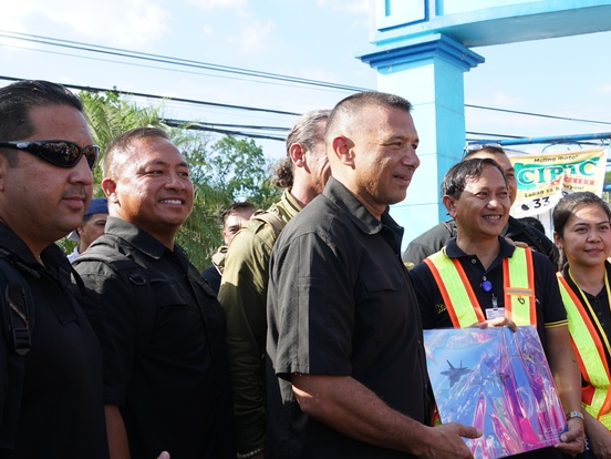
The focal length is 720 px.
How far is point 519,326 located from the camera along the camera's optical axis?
10.00ft

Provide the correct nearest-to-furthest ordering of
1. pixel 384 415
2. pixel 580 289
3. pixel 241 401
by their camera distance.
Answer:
pixel 384 415
pixel 241 401
pixel 580 289

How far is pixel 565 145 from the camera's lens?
283 inches

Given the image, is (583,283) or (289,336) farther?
(583,283)

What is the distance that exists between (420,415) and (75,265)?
4.56ft

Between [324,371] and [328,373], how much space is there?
0.04 feet

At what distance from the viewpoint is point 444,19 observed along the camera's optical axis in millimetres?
7620

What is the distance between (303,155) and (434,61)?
174 inches

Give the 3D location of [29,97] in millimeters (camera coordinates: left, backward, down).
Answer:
(772, -2080, -372)

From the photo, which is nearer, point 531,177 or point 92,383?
point 92,383

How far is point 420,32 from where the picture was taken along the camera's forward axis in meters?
7.72

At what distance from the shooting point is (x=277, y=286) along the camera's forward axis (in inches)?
99.8

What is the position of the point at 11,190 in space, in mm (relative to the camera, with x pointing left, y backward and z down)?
(791, -2004, -106)

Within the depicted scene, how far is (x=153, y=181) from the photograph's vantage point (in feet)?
9.50

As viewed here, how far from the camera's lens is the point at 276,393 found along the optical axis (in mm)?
2552

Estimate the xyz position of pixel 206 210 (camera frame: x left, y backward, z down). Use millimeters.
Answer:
(2239, -16603, -443)

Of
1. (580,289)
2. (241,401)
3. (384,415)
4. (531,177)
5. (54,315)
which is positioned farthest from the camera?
(531,177)

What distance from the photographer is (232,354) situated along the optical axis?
2.93 meters

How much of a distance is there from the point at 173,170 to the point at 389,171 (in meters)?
0.90

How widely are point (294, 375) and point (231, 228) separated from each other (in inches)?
158

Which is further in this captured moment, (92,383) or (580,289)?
(580,289)

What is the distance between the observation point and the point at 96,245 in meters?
2.82

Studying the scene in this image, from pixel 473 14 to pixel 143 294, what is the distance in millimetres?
5997
